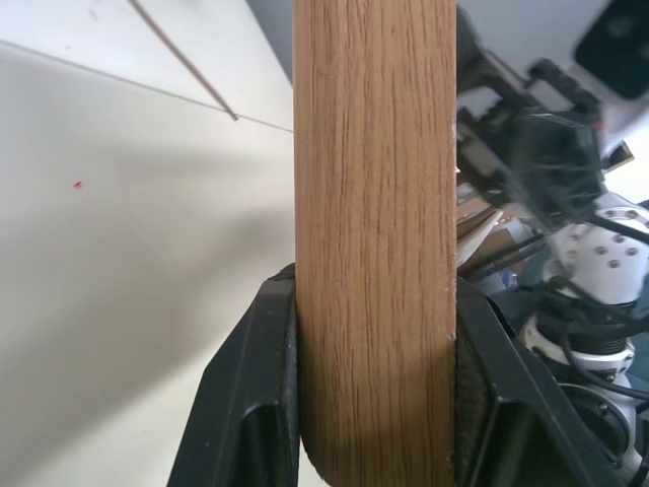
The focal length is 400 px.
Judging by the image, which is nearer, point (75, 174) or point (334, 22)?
point (334, 22)

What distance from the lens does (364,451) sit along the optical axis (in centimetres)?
6.9

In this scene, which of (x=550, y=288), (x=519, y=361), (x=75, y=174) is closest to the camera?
(x=519, y=361)

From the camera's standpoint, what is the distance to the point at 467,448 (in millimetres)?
62

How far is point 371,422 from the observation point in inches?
2.70

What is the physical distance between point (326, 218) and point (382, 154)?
0.015 m

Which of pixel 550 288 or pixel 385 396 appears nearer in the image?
pixel 385 396

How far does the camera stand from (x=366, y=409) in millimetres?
68

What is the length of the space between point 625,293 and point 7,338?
0.338 metres

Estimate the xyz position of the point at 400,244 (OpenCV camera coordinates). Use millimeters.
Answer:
(13, 0, 70)

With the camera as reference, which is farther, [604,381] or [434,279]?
[604,381]

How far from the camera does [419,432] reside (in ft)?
0.223

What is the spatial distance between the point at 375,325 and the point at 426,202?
23mm

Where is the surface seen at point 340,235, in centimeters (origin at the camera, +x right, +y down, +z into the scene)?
(0.3, -0.2, 7.0)

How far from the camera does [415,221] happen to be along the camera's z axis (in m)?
0.070

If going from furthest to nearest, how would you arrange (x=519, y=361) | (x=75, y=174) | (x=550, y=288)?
(x=550, y=288), (x=75, y=174), (x=519, y=361)

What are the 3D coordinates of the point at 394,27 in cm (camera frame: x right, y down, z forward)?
(1.3, -4.0, 7.3)

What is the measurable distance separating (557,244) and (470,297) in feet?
0.774

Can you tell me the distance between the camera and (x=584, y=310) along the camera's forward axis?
0.273 meters

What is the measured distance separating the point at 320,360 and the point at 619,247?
26.2 centimetres

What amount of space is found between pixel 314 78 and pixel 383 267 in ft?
0.124

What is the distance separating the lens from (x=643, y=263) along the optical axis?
0.827ft

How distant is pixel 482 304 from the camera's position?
7.4 cm
